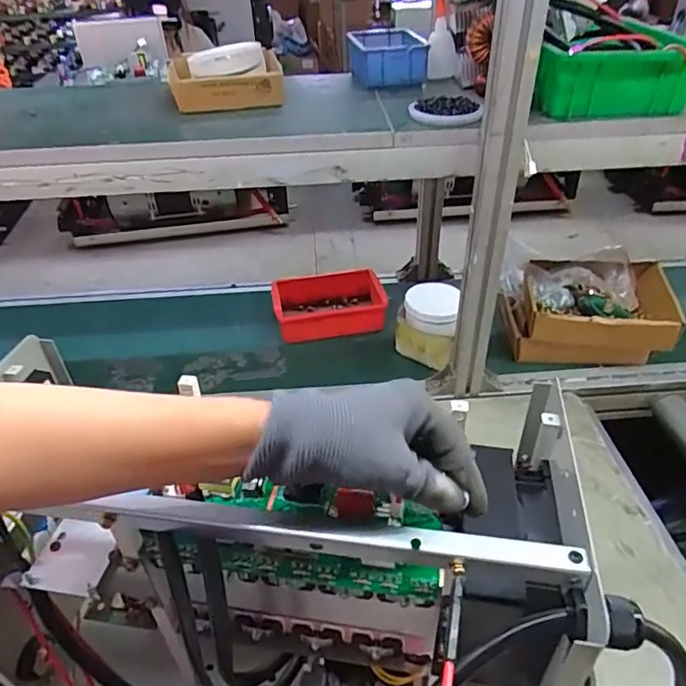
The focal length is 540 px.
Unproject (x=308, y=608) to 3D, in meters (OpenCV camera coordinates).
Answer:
(-0.027, 0.204, 0.420)

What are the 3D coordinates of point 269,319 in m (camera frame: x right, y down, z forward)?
(-0.138, -0.045, 1.025)

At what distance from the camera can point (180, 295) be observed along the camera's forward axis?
43.95 inches

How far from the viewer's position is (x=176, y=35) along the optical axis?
1576 mm

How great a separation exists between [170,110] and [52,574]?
23.64 inches

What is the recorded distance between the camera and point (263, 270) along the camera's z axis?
1.23 m

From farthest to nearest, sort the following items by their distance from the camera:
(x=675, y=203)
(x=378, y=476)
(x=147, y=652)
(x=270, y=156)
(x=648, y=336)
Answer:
1. (x=675, y=203)
2. (x=648, y=336)
3. (x=270, y=156)
4. (x=147, y=652)
5. (x=378, y=476)

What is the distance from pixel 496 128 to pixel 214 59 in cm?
43.3

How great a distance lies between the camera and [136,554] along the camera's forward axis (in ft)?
1.23

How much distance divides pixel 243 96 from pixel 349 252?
0.54 meters

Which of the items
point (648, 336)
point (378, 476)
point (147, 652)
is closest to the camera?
point (378, 476)

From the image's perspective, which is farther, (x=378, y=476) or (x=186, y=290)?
(x=186, y=290)

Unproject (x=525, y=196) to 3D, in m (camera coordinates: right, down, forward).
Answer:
(0.441, -0.355, 1.316)

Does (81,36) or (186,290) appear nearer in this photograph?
(186,290)

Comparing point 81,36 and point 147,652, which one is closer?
point 147,652

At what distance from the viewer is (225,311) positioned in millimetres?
1053

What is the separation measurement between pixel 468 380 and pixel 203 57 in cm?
62.0

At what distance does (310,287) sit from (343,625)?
0.72 meters

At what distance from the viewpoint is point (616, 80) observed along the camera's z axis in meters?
0.63

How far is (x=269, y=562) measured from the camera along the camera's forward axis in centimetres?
36.6

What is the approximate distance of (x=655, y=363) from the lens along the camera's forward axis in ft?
2.92

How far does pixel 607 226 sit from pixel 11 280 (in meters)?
1.38

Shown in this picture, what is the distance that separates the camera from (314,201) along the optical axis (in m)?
1.39
